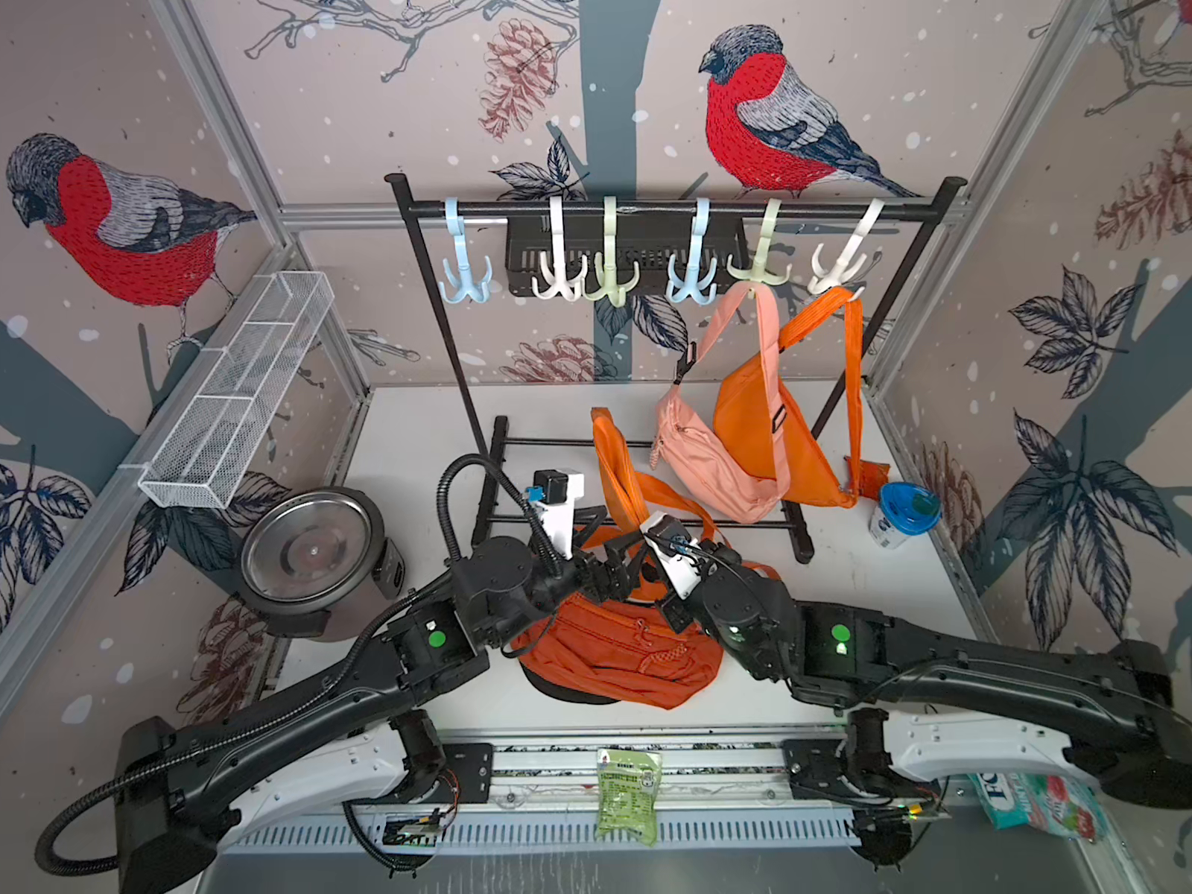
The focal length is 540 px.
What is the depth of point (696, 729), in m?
0.801
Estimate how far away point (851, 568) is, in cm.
94.6
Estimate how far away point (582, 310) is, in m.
1.135
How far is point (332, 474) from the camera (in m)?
1.148
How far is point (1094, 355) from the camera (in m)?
0.688
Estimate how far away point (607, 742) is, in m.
0.777
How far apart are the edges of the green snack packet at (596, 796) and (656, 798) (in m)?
0.080
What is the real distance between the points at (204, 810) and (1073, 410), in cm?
103.2
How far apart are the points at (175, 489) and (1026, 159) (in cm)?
132.5
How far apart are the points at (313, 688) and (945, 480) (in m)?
1.083
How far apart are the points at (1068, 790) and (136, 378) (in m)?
1.312
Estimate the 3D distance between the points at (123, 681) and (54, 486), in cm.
25.2
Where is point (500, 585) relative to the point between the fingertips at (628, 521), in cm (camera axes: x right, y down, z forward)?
-12.5, 2.7, -17.5
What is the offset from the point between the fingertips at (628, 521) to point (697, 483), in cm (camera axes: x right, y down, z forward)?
14.1, -1.8, 29.1
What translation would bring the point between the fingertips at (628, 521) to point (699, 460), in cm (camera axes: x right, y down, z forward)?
14.3, -5.7, 28.7
